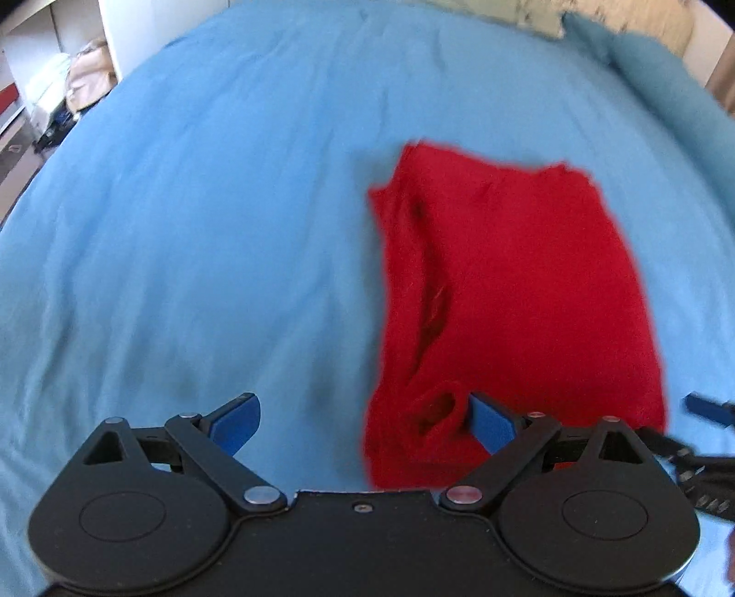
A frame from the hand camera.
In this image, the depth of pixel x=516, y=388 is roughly 6.5 inches.
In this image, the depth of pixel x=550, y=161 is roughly 11.4 inches.
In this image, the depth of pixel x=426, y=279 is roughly 7.5 inches.
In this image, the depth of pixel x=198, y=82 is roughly 11.2 inches.
